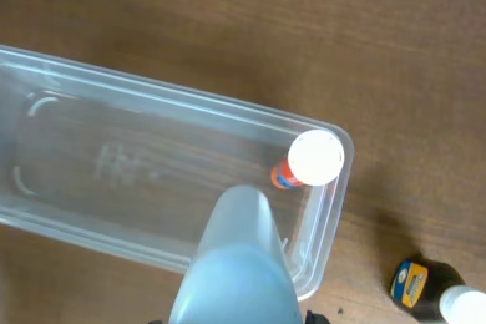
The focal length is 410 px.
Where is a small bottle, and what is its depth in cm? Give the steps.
Location: (431, 293)
Edge pixels: (438, 320), (452, 268)
Apparent size = sqrt((452 - 438)**2 + (320 - 268)**2) = 54 px
Real size ~ 4.3 cm
Depth = focal length * real size / apparent size = 410 * 4.3 / 54 = 32.6 cm
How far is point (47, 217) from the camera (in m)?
0.410
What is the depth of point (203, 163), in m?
0.400
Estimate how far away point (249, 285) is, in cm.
9.3
